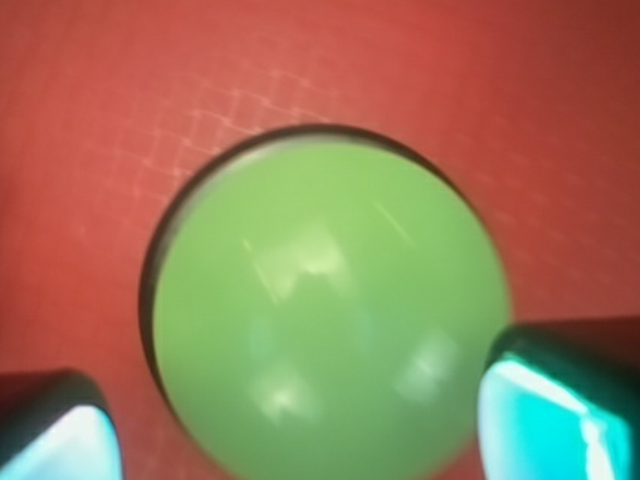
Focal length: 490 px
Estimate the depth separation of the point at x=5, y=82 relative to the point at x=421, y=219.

around 0.023 m

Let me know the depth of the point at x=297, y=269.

around 0.094 m

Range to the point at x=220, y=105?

around 0.126 m

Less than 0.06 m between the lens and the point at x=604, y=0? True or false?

false

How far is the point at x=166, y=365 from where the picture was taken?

around 0.094 m

